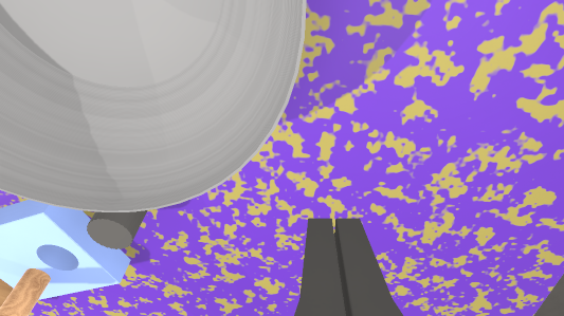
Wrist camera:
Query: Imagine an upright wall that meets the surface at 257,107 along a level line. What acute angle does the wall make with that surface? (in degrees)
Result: 28
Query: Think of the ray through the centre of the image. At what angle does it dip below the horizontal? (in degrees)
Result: 52
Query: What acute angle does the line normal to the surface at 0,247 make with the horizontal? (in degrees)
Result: 90
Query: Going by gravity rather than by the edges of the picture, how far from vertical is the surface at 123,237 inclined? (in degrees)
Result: 90
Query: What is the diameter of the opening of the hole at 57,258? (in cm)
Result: 3
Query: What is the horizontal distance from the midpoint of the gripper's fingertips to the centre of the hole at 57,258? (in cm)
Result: 21
